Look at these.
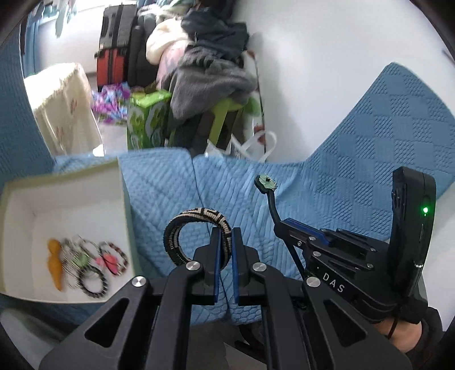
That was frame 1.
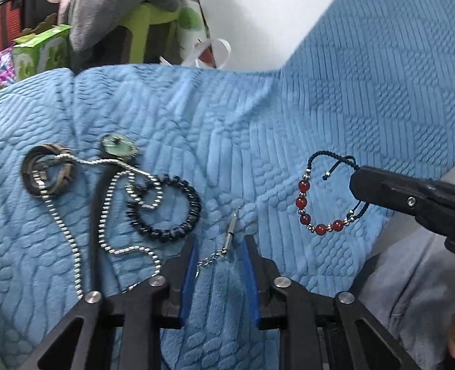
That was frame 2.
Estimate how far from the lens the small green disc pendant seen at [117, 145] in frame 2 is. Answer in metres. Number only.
0.147
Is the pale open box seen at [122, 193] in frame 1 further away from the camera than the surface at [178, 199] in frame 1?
no
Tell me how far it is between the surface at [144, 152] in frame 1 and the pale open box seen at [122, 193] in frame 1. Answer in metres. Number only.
0.210
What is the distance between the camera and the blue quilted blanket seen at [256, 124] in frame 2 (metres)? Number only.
0.261
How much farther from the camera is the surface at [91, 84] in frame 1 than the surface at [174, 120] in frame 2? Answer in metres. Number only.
0.972
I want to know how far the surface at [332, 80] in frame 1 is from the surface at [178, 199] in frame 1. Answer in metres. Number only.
0.632
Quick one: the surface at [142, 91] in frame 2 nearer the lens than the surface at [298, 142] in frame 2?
yes
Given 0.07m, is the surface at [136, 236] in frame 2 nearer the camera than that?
no
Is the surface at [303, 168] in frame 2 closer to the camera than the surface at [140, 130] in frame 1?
yes
